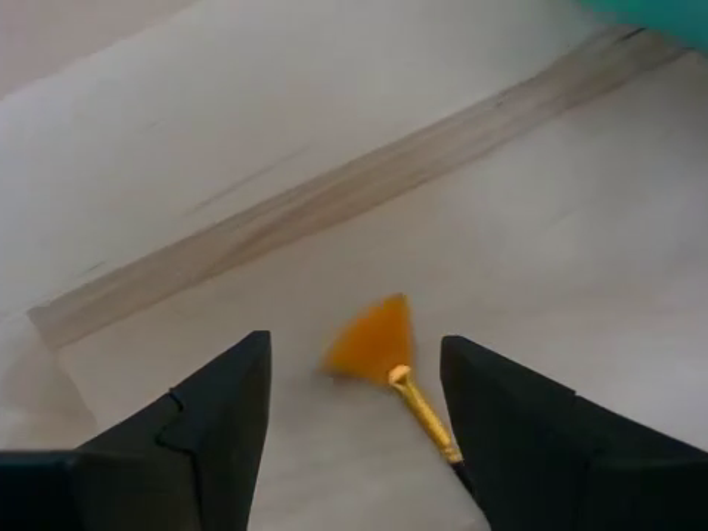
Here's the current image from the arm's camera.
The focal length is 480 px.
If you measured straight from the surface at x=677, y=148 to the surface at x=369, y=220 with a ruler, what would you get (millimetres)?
78
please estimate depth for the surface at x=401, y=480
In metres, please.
0.133
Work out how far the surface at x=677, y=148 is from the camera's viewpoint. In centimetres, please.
12.3
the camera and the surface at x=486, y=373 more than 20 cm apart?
No.
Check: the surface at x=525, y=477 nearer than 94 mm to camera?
Yes.
